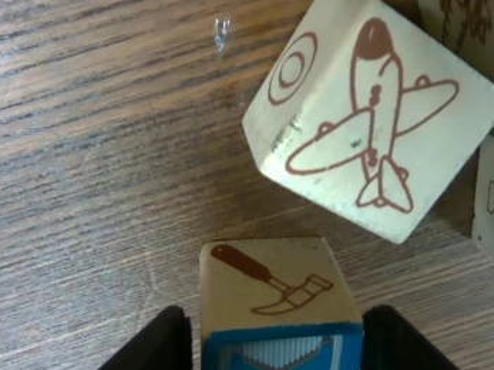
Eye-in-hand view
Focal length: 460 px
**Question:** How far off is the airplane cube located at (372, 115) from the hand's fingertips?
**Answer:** 51 millimeters

